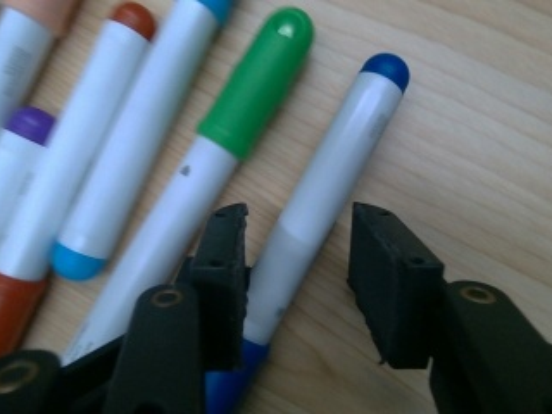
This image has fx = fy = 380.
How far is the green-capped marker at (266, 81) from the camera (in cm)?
11.1
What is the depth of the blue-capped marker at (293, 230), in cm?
11.1
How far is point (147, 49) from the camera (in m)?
0.114
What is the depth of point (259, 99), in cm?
10.7
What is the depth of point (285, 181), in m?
0.118
